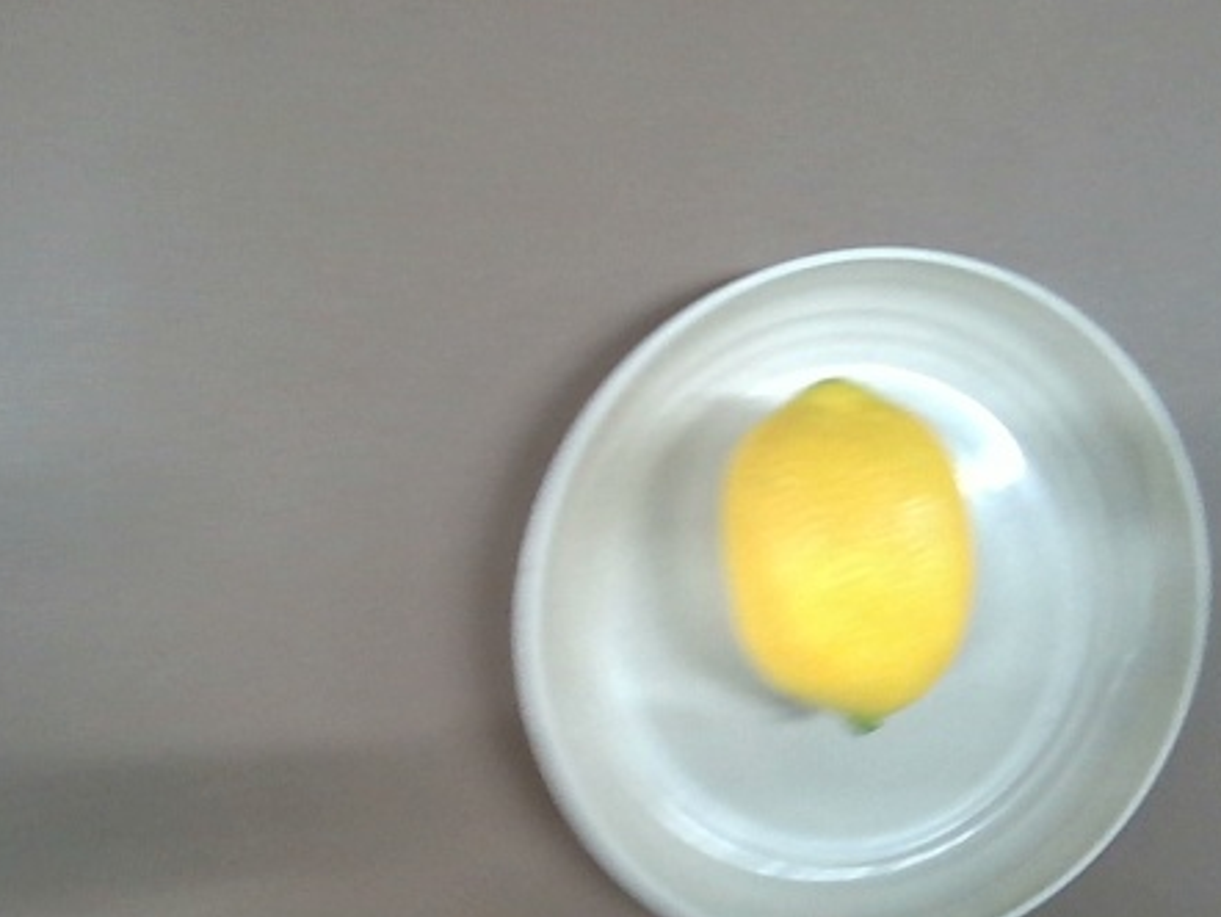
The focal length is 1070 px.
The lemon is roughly 5.9 centimeters across.
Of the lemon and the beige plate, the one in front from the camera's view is the lemon.
